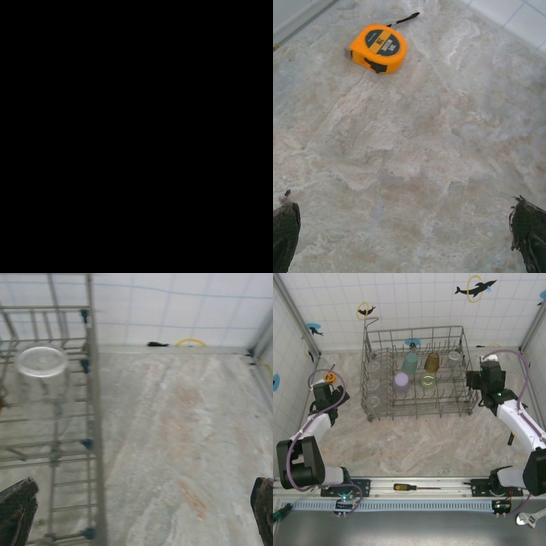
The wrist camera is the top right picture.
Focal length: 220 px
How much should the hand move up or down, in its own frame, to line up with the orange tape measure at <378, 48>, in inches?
up: 1.9 inches
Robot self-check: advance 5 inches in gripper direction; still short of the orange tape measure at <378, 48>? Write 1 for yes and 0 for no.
1
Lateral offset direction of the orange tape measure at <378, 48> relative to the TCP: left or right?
left
